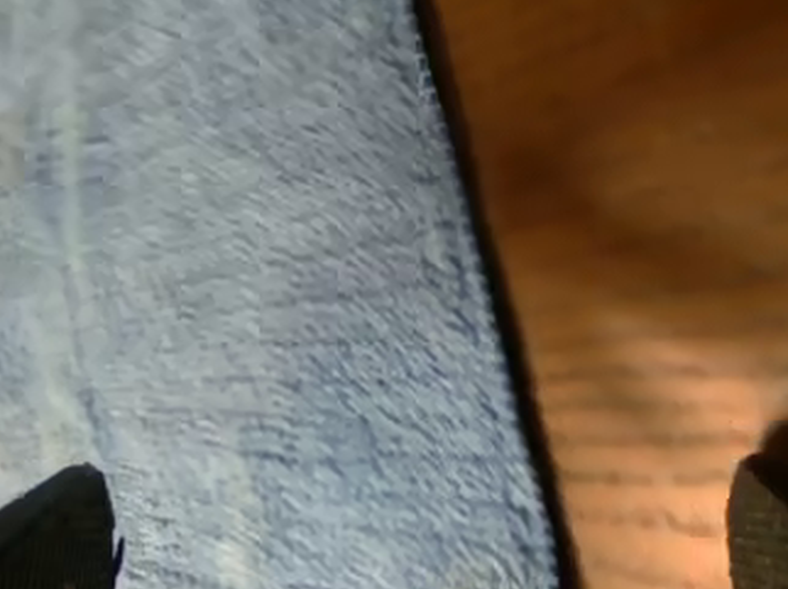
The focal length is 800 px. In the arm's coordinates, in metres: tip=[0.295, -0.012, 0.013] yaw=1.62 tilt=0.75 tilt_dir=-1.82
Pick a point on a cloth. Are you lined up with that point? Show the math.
Cloth: pixel (152, 116)
Where the gripper would land if lowered vertically: (530, 443)
Error right in the image ≈ -0.096 m
Error up in the image ≈ 0.042 m
Image right, in the arm's axes = (cos(yaw), sin(yaw)) = (cos(1.62), sin(1.62)) = (-0.049, 0.999)
Image up, in the arm's axes = (-sin(yaw), cos(yaw)) = (-0.999, -0.049)
Move = error right × image right + error up × image up = -0.096 × (-0.049, 0.999) + 0.042 × (-0.999, -0.049) = (-0.037, -0.098) m
Target = tip + move = (0.295, -0.012) + (-0.037, -0.098) = (0.258, -0.110) m
Distance to move = √((-0.037)² + (-0.098)²) = 0.105 m
Lined up (within 0.02 m)? 0.105 ≥ 0.02, so no
